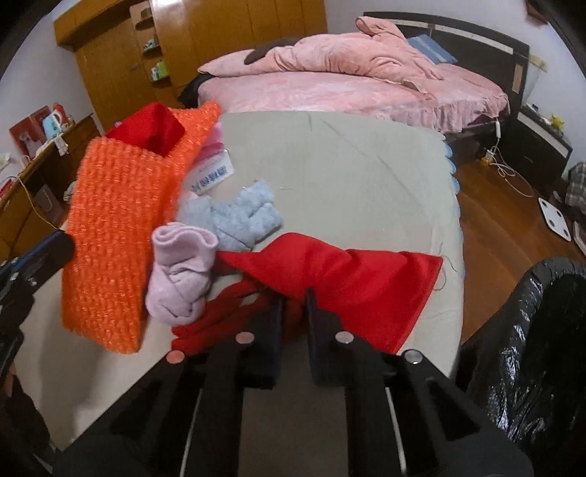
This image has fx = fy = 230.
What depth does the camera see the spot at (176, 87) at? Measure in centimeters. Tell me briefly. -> The spot at (176, 87) lies at roughly 207.3 cm from the camera.
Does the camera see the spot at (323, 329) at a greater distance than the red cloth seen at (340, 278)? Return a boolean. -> false
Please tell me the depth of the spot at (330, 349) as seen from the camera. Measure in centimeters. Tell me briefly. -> The z-distance from the camera to the spot at (330, 349) is 7.4 cm.
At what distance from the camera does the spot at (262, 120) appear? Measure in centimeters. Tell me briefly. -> The distance from the camera to the spot at (262, 120) is 31.6 cm.
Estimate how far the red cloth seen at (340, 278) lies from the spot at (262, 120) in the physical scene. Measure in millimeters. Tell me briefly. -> Between the spot at (262, 120) and the red cloth seen at (340, 278), the distance is 297 mm.
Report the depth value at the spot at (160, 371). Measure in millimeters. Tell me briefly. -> Looking through the camera, the spot at (160, 371) is about 55 mm away.
